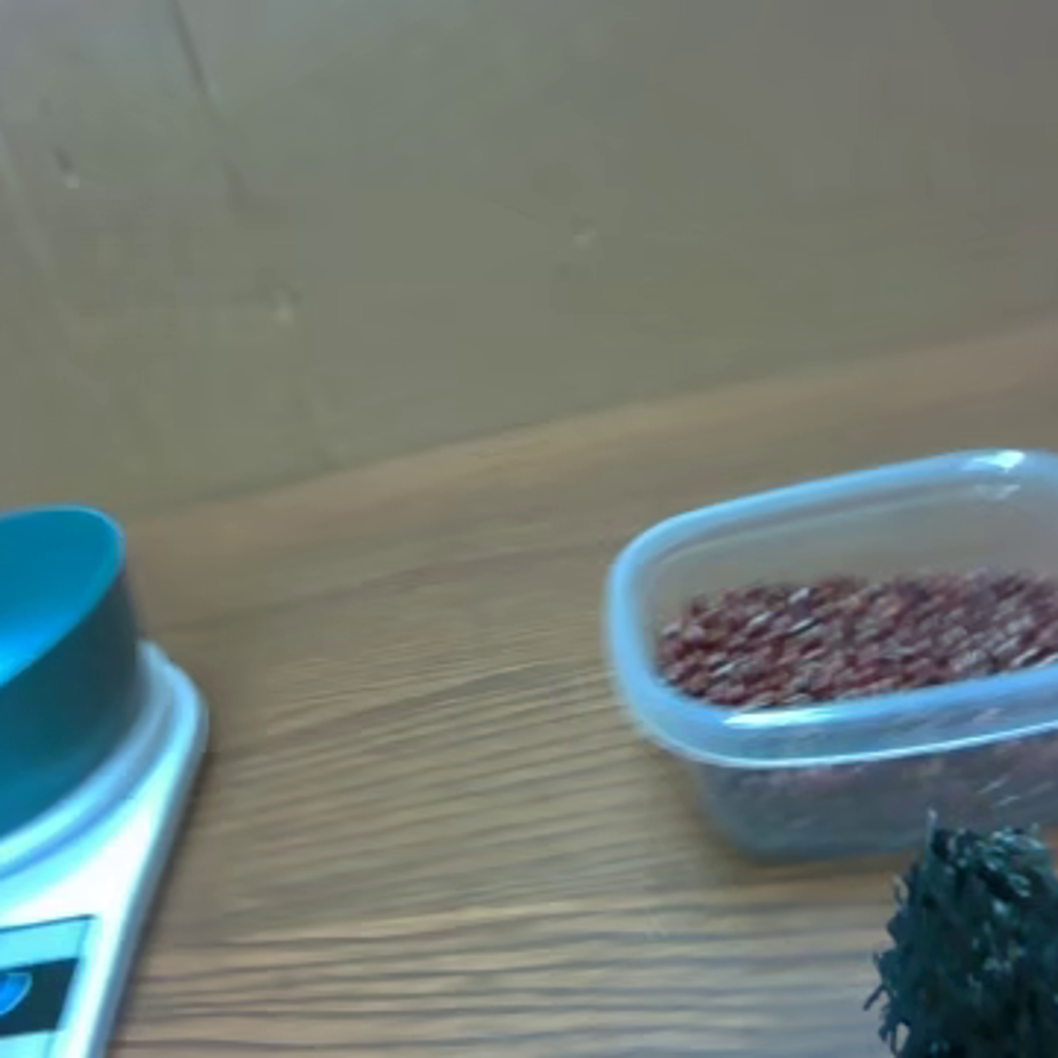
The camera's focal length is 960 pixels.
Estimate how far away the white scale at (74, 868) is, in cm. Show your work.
Actual size ≈ 5.6 cm
Edge pixels: (8, 838), (156, 886)
Apparent size = √((156 − 8)² + (886 − 838)²) = 156 px
Distance = focal length × actual size ÷ apparent size = 960 × 5.6 ÷ 156 = 34.5 cm
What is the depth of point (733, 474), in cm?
50.3
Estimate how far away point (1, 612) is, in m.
0.439
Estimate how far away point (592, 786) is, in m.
0.341
